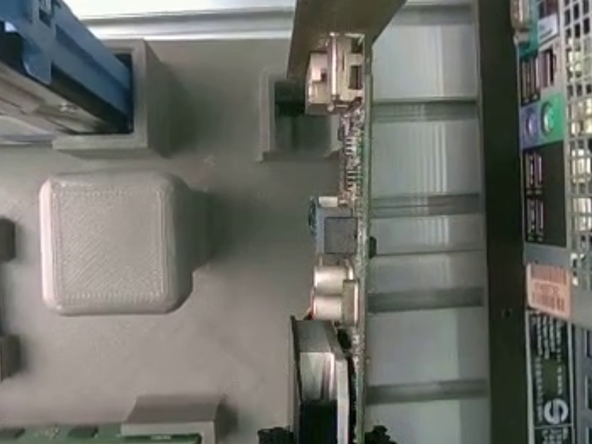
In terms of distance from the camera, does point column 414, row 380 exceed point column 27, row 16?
yes
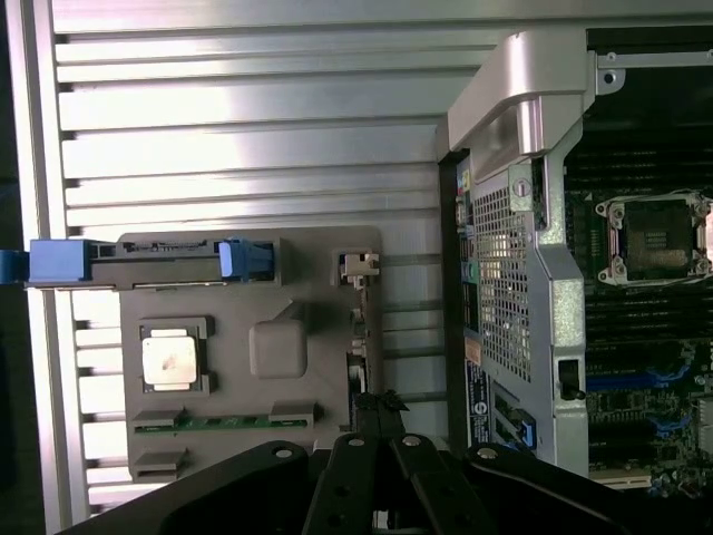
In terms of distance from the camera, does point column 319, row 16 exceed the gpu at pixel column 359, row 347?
yes
